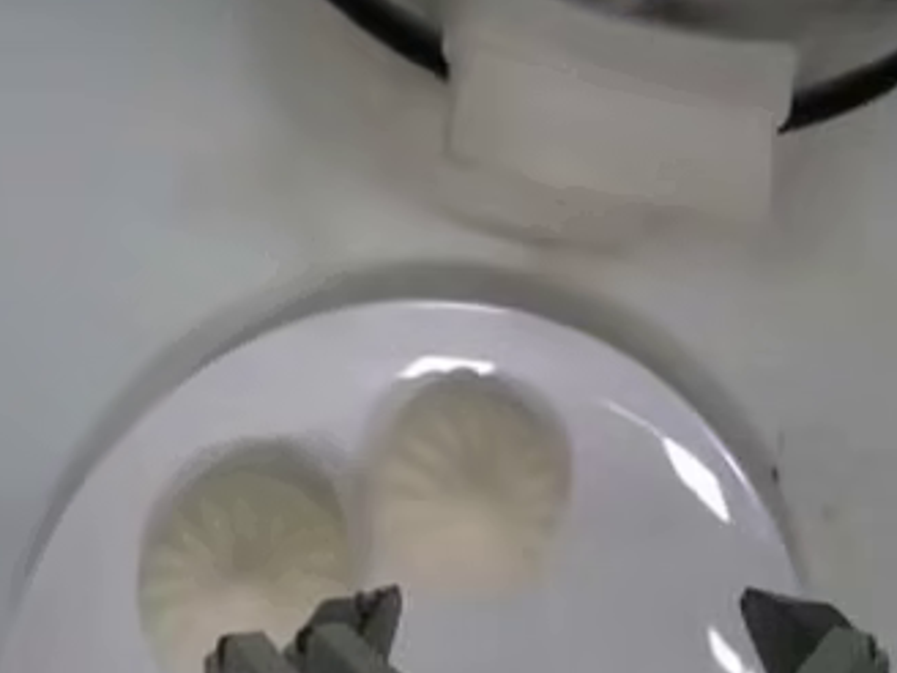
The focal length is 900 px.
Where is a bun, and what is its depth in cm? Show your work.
Position in the image: (471, 474)
Edge pixels: (452, 597), (478, 369)
Size in the image = √((478 - 452)² + (597 - 369)²) = 229 px
Physical size ≈ 9.5 cm
Depth = focal length · physical size / size in the image = 900 · 9.5 / 229 = 37.3 cm
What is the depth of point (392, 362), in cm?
36.9
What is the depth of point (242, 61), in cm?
39.1
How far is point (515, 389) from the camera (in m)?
0.380
